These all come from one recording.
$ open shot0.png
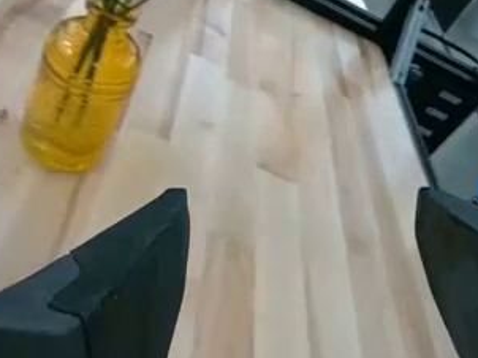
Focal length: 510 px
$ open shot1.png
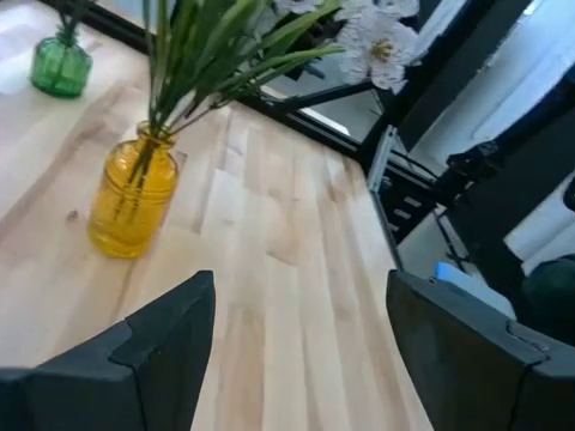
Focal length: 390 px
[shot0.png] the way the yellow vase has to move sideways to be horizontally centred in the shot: right.
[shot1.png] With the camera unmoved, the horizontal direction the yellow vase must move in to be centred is right.
